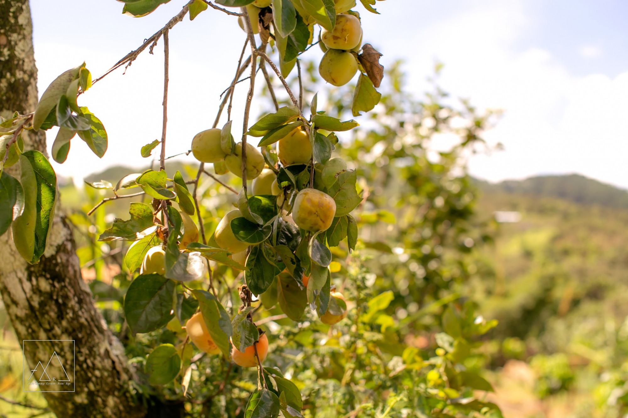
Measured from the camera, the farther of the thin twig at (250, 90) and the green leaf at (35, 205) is the thin twig.
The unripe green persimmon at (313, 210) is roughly 5.5 cm across.
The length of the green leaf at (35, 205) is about 14.3 cm.
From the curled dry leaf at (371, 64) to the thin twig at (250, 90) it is 21.4 cm.
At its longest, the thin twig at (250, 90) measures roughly 28.2 cm.
